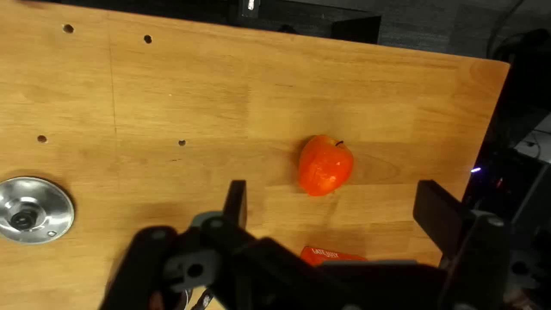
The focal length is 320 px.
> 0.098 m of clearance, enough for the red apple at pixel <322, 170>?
yes
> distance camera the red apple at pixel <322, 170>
42.3 cm
